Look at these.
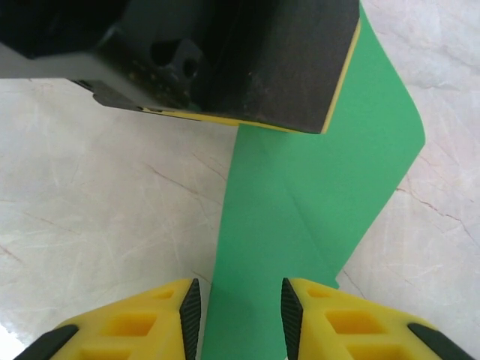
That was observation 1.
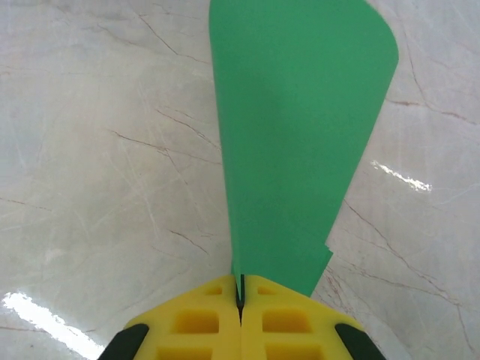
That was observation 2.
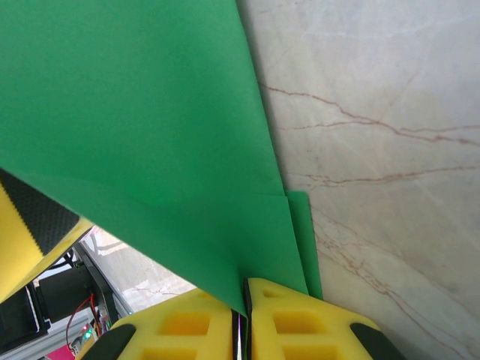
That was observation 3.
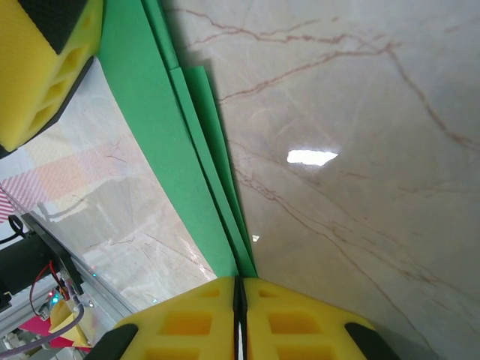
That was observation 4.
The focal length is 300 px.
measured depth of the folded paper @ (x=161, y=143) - 3.4 inches
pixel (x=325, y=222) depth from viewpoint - 2.4 inches
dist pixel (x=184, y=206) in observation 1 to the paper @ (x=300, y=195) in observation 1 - 2.3 inches
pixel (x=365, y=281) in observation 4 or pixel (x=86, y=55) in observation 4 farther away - Pixel (x=86, y=55) in observation 4
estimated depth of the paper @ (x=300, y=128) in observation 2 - 5.3 inches
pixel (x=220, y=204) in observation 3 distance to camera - 3.2 inches
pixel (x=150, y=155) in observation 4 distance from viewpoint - 3.7 inches
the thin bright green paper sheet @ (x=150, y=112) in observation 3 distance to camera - 2.9 inches
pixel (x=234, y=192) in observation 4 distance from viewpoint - 3.0 inches
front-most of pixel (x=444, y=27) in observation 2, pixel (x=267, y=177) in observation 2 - Pixel (x=267, y=177) in observation 2
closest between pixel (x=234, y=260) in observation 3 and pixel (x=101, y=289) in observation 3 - Pixel (x=234, y=260) in observation 3
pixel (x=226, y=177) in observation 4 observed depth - 2.9 inches
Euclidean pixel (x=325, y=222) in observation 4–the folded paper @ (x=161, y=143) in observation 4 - 2.0 inches
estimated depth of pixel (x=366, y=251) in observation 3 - 2.5 inches
